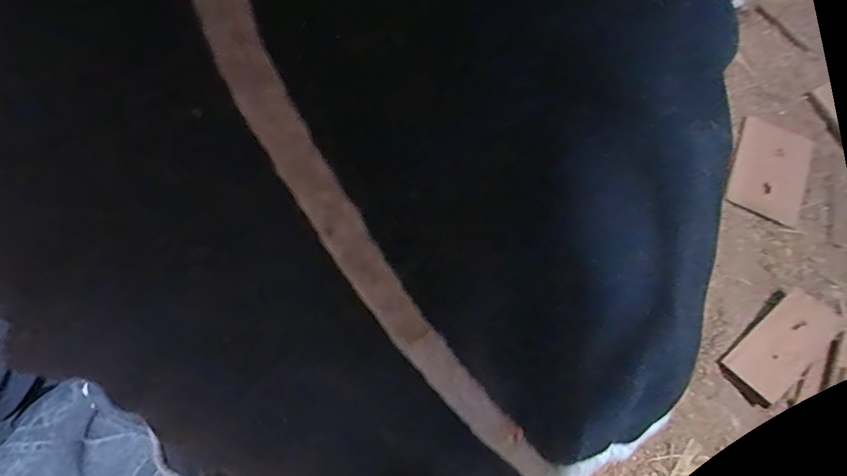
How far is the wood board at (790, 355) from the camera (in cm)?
48.5
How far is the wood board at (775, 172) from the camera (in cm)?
58.2
